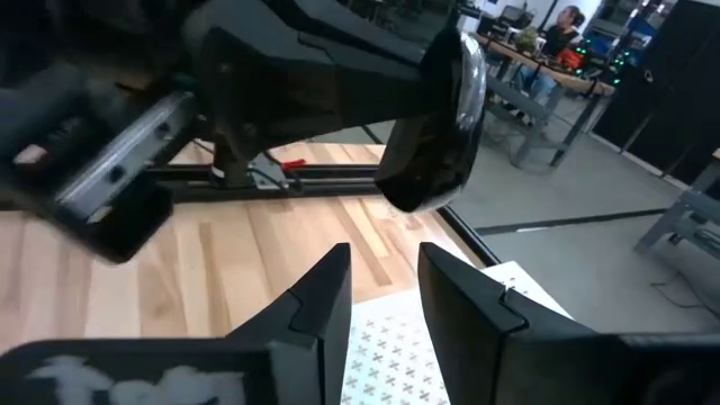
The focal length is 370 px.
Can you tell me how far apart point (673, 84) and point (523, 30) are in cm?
173.3

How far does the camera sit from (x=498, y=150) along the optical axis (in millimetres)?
3451

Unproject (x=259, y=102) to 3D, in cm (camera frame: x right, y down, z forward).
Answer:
(-3.7, -3.6, 13.6)

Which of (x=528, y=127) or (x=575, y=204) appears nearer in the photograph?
(x=575, y=204)

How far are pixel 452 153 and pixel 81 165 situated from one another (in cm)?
11.4

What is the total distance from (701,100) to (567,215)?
214.8 centimetres

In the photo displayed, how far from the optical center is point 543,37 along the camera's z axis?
10.572 feet

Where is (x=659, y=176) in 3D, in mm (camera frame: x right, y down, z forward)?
(3267, -258, 3937)

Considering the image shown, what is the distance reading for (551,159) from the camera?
359.8cm

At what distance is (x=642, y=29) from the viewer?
12.502 feet

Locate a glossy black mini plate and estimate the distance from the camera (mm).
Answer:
(442,124), 125 mm

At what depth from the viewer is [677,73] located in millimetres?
3584

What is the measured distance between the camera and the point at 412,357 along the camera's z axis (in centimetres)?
24.2

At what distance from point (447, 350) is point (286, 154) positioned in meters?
0.647

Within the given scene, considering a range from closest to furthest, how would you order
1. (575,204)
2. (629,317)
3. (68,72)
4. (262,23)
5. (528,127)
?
(68,72) < (262,23) < (629,317) < (575,204) < (528,127)

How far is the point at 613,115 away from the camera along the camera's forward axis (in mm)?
3996

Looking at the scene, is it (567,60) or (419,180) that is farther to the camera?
(567,60)

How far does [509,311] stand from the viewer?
66 mm
